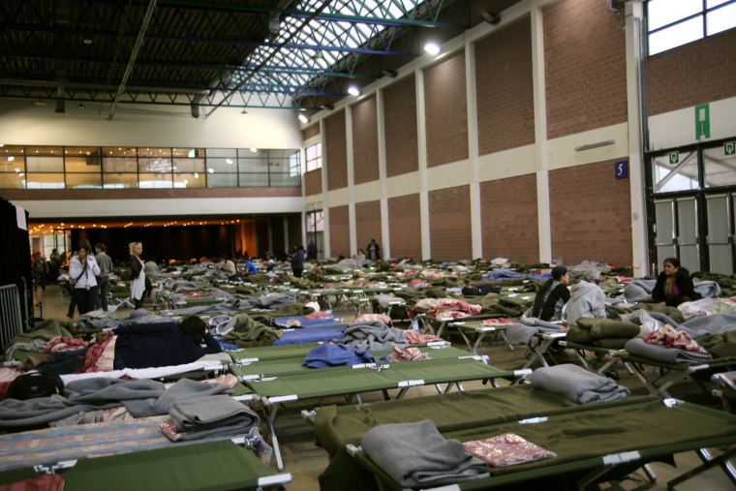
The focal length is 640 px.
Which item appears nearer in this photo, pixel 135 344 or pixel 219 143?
pixel 135 344

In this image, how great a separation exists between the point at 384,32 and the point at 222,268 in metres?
10.0

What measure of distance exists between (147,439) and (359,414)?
49.6 inches

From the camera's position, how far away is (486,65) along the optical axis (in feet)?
61.7

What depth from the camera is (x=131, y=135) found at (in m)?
29.8

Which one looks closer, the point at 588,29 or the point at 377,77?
the point at 588,29

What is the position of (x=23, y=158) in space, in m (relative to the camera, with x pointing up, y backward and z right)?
(3.83, -28.12, -15.14)

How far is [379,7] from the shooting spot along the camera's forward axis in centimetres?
1980

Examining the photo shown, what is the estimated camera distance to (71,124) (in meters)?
28.9

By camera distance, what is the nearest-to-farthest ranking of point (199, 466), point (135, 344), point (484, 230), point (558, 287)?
point (199, 466)
point (135, 344)
point (558, 287)
point (484, 230)

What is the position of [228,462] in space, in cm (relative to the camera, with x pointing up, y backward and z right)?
(-111, -326, -71)

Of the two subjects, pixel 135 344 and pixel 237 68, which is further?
pixel 237 68

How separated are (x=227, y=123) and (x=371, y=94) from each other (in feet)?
29.5

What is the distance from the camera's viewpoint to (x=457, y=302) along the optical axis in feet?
27.8

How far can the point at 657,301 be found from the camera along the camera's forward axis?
8.37 meters

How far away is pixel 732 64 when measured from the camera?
1218 cm

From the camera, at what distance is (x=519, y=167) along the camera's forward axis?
57.9 feet

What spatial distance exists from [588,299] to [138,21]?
1764 cm

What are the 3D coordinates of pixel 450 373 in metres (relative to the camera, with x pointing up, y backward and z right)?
(-1.05, -5.26, 0.68)

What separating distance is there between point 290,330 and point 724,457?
5.00 m

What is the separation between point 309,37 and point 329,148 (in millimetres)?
6610

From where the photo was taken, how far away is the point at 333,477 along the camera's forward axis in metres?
3.28

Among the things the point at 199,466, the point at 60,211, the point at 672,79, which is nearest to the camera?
the point at 199,466
